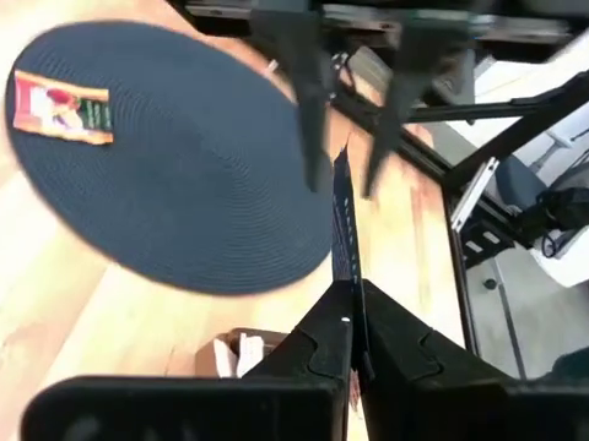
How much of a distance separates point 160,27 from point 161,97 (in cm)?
13.3

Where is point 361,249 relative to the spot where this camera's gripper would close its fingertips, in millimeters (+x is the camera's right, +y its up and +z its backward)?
(76, -19, -431)

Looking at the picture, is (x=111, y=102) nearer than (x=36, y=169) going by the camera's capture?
No

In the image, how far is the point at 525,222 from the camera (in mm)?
862

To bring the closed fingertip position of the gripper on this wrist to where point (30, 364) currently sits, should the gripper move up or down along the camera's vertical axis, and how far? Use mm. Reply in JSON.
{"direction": "down", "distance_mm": 75}

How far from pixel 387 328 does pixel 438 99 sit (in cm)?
72.3

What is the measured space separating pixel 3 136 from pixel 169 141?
146 millimetres

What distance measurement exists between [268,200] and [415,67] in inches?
12.78

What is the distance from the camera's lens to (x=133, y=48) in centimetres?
48.0

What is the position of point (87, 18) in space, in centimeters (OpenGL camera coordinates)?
(-23.4, 22.9, -46.1)

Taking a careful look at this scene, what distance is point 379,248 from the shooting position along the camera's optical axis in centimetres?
56.5

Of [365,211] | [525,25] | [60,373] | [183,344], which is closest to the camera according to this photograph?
[525,25]

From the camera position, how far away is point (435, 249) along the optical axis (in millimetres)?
655

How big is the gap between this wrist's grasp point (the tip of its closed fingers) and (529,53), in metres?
0.16

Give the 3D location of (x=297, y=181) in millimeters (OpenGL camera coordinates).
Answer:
(5, 51, -530)

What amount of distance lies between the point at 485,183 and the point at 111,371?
68.5cm

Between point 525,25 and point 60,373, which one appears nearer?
point 525,25

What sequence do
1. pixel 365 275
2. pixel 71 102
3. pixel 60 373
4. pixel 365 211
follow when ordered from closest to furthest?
1. pixel 60 373
2. pixel 71 102
3. pixel 365 275
4. pixel 365 211

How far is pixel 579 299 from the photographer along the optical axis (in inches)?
135.24

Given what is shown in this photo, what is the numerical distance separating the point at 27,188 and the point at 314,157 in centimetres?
26.3

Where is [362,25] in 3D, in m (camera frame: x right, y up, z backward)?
(0.031, 0.089, -0.179)

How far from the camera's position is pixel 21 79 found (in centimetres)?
37.1

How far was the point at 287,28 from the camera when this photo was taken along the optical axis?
0.556 ft

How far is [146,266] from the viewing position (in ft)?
1.14

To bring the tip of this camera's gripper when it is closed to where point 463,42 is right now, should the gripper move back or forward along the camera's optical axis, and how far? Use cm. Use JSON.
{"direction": "forward", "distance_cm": 4.7}

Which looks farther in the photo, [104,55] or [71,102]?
[104,55]

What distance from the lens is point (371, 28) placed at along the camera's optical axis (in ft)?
0.59
